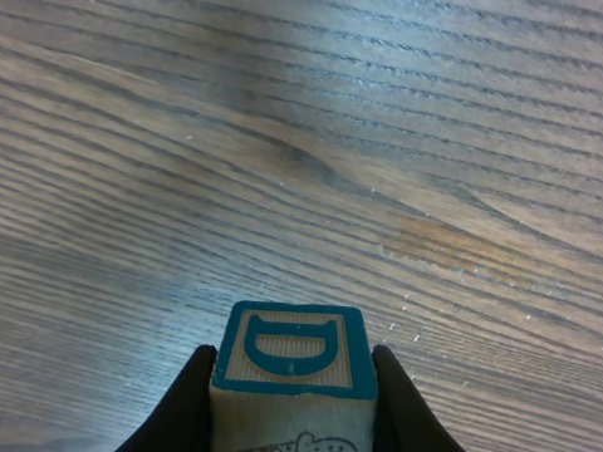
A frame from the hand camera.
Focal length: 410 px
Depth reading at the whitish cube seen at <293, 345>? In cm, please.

8.3

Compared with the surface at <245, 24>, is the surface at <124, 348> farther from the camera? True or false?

true

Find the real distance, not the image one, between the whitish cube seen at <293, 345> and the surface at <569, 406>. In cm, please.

18.3

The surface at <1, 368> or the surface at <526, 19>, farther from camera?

surface at <1, 368>

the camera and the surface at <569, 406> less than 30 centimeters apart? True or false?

true

